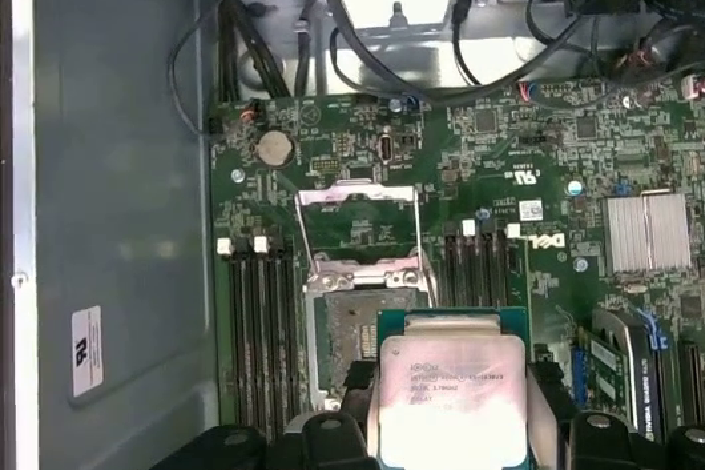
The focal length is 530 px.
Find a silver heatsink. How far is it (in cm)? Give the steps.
Position in the image: (648, 224)
Endpoints: (609, 235), (688, 230)
Size in pixels = sqrt((688 - 609)^2 + (235 - 230)^2) = 79 px
Physical size: about 4.5 cm
Depth = focal length * physical size / size in pixels = 530 * 4.5 / 79 = 30.2 cm
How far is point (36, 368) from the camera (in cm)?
15.6
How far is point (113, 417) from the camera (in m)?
0.208
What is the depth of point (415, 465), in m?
0.151
